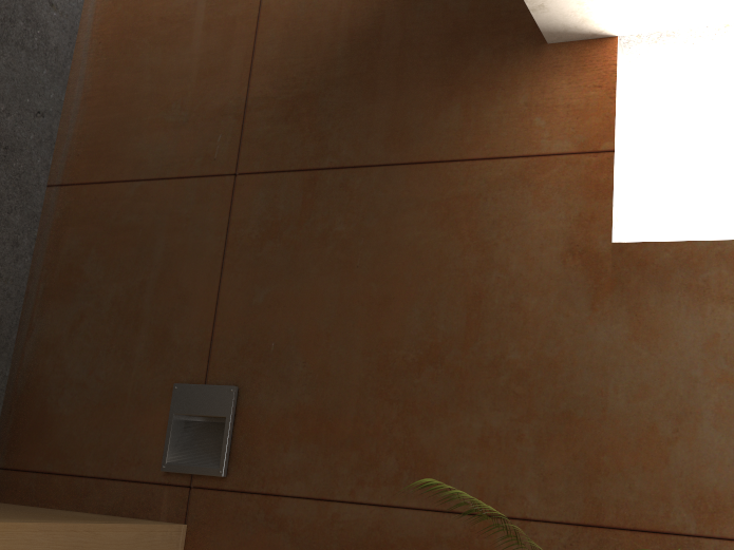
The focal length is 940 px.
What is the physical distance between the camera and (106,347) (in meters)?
3.06

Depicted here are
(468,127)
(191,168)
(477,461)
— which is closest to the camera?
(477,461)

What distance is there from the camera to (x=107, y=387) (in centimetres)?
302

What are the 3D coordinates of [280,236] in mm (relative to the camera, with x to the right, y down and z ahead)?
(-264, -117, 2879)

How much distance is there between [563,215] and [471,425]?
0.61m

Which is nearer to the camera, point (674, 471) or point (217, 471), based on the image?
point (674, 471)

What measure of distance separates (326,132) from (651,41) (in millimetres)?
1001

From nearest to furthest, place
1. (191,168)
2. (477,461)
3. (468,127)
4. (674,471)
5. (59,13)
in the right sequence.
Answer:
(674,471), (477,461), (468,127), (191,168), (59,13)

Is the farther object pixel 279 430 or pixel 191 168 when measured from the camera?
pixel 191 168

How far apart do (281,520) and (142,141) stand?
54.4 inches

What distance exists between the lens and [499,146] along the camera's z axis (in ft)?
8.65

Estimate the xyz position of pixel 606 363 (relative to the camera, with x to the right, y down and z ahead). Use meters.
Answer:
(0.61, 0.22, 2.36)

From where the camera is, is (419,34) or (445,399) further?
(419,34)

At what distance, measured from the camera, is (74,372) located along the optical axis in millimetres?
3090

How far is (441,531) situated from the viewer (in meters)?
2.44

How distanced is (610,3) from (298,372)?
1.34 metres

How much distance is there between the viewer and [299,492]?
8.66 ft

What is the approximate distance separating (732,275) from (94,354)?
196cm

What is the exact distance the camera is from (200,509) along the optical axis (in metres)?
2.77

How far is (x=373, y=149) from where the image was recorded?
9.23 feet

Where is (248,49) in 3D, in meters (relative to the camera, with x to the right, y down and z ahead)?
(-0.40, -0.76, 3.12)

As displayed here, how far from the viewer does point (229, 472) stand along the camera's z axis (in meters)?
2.75

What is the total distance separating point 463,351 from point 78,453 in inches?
51.2
